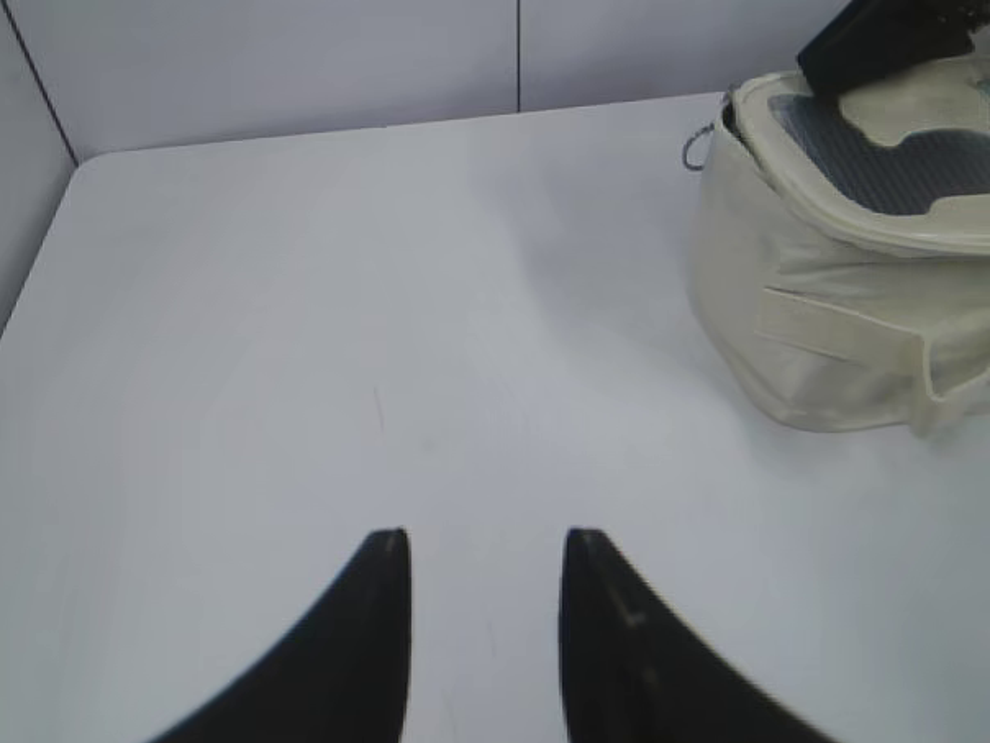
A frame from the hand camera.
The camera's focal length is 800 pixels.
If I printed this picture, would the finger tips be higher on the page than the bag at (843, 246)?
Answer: No.
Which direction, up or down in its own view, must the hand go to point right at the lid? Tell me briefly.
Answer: Go up.
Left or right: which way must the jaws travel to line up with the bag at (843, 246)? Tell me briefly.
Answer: Right.
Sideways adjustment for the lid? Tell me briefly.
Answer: Just about 20 cm to the right.
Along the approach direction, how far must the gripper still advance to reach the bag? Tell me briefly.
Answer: Roughly 26 cm.
